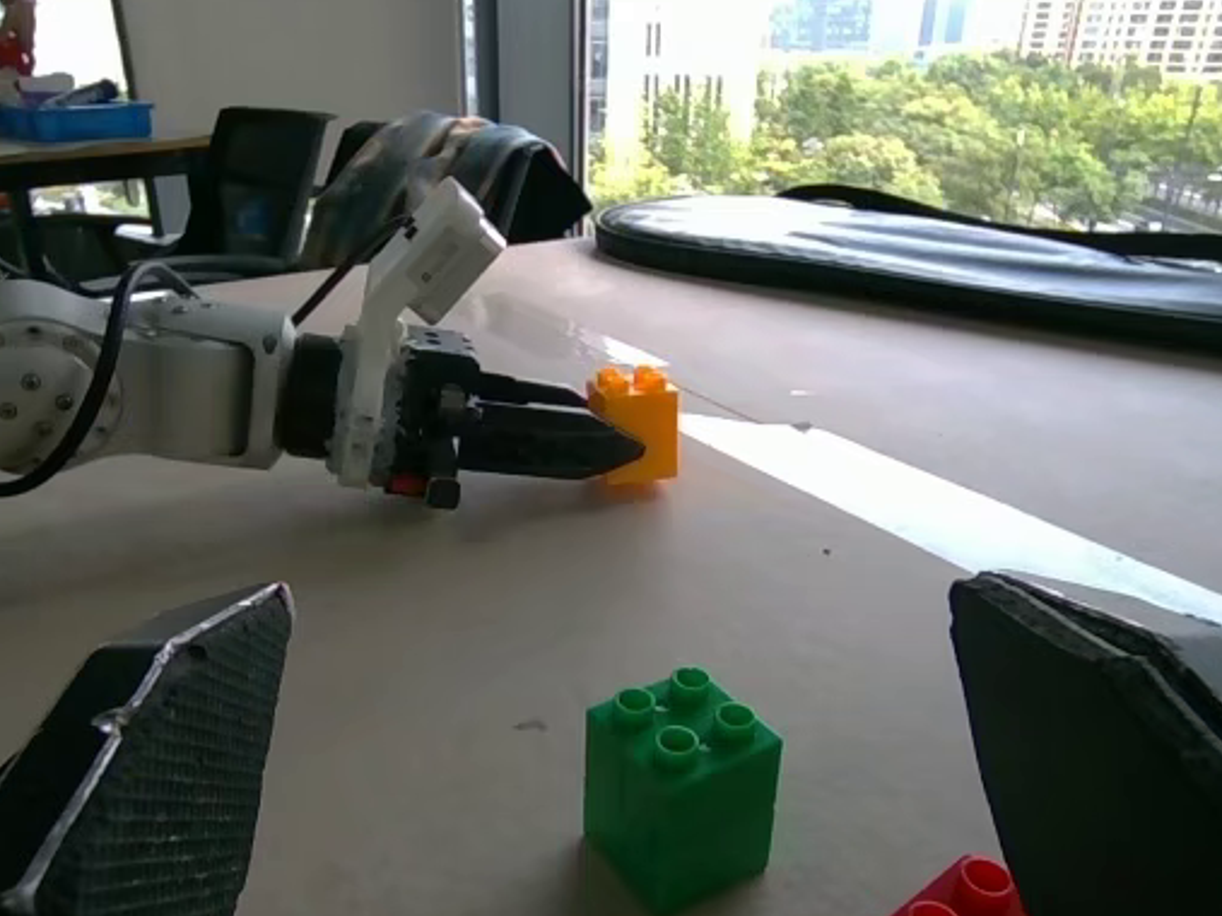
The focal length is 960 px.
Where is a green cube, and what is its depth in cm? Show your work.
Location: (683, 767)
Edge pixels: (638, 688), (727, 884)
Size in pixels = √((727 − 638)² + (884 − 688)²) = 215 px
Physical size ≈ 4.7 cm
Distance from the camera = focal length × physical size / size in pixels = 960 × 4.7 / 215 = 21.0 cm
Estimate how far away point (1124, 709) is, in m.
0.069
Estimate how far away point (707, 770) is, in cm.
19.5
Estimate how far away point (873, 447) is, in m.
0.438
